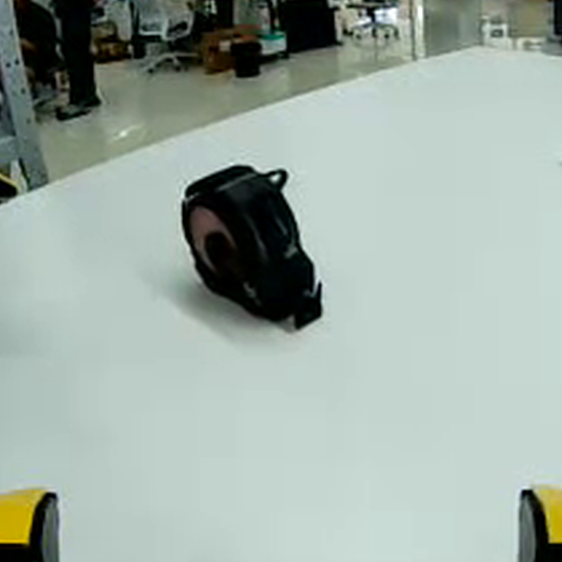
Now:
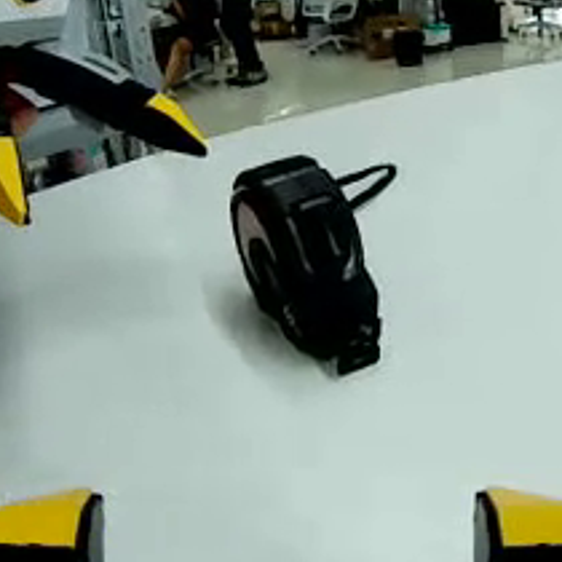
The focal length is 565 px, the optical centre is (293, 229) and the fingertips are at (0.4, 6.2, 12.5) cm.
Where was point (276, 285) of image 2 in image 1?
[234, 268]
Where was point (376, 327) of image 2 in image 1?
[317, 291]
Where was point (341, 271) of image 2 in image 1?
[285, 251]
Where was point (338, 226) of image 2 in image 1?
[283, 215]
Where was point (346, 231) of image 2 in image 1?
[288, 219]
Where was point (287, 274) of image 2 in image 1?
[246, 258]
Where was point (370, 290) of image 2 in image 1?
[307, 263]
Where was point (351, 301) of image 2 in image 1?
[294, 273]
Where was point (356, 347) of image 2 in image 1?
[304, 307]
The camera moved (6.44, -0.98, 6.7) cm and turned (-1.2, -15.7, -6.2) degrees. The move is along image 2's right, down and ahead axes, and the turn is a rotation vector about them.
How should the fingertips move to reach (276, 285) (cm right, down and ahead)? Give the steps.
In image 1: (234, 268)
Lens distortion: small
With the camera's turn undone = (234, 268) rotated by (1.2, 15.7, 6.2) degrees = (386, 258)
Disparity in x = 386 − 276 = 110 px
Pixels from centre = 386 − 293 = 93 px
Depth = (focal length × move right − pixels from centre × move ahead) ÷ disparity = (565 × 6.44 − 93 × 6.7) ÷ 110 = (3638.6 − 623.1) ÷ 110 = 3015.5 ÷ 110 = 27.4 cm
Right of the camera = (x − centre x) × depth ÷ focal length = (276 − 293) × 27.4 ÷ 565 = -0.8 cm
Down from the camera = (y − centre y) × depth ÷ focal length = (285 − 229) × 27.4 ÷ 565 = 2.7 cm
Offset = (right, down, depth) − fingertips = (-0.8, 2.7, 27.4) − (0.4, 6.2, 12.5) = (-1.2, -3.5, 14.9) cm
Would the fingertips close on that exact spot? no
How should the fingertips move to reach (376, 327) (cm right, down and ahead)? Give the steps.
In image 1: (317, 291)
Lens distortion: small
With the camera's turn undone = (317, 291) rotated by (1.2, 15.7, 6.2) degrees = (471, 293)
Disparity in x = 471 − 376 = 95 px
Pixels from centre = 471 − 293 = 178 px
Depth = (focal length × move right − pixels from centre × move ahead) ÷ disparity = (565 × 6.44 − 178 × 6.7) ÷ 95 = (3638.6 − 1192.6) ÷ 95 = 2446 ÷ 95 = 25.7 cm
Right of the camera = (x − centre x) × depth ÷ focal length = (376 − 293) × 25.7 ÷ 565 = 3.8 cm
Down from the camera = (y − centre y) × depth ÷ focal length = (327 − 229) × 25.7 ÷ 565 = 4.5 cm
Offset = (right, down, depth) − fingertips = (3.8, 4.5, 25.7) − (0.4, 6.2, 12.5) = (3.4, -1.7, 13.2) cm
Would the fingertips close on that exact spot? no
